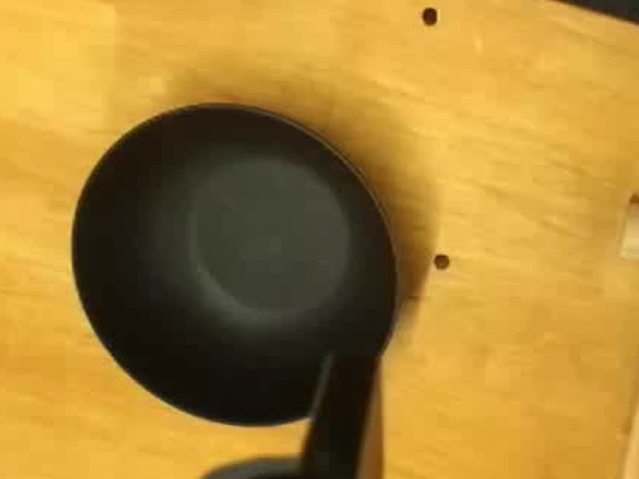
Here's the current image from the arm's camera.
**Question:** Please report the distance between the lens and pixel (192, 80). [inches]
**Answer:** Roughly 24.2 inches from the viewpoint.

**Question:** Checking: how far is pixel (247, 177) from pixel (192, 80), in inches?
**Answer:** I get 2.4 inches.

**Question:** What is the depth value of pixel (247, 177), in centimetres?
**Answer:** About 61.9 centimetres from the camera.

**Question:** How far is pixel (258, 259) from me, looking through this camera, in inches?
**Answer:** Somewhere near 24.9 inches.

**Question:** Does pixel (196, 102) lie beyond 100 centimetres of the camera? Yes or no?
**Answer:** no

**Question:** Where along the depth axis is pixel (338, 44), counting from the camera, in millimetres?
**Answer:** The camera is 588 millimetres from pixel (338, 44).

